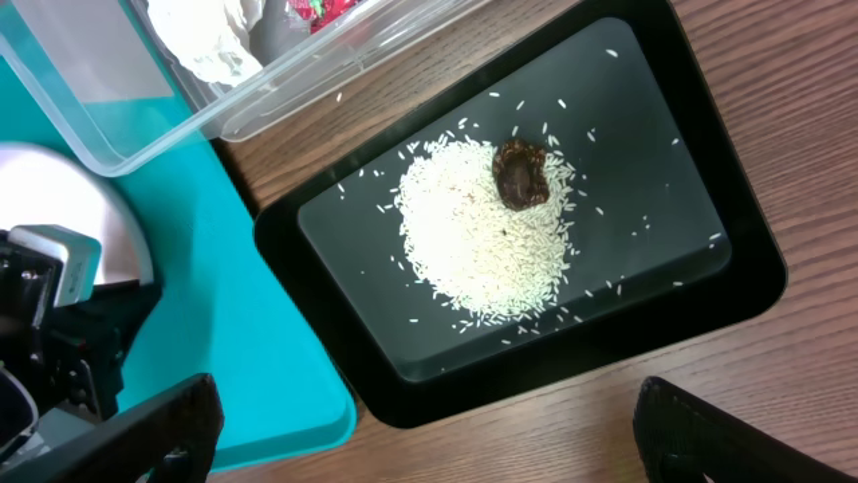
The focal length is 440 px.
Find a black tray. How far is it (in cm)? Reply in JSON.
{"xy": [424, 370], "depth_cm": 34.2}
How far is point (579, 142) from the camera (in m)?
0.256
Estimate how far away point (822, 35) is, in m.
0.215
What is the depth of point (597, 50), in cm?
23.8
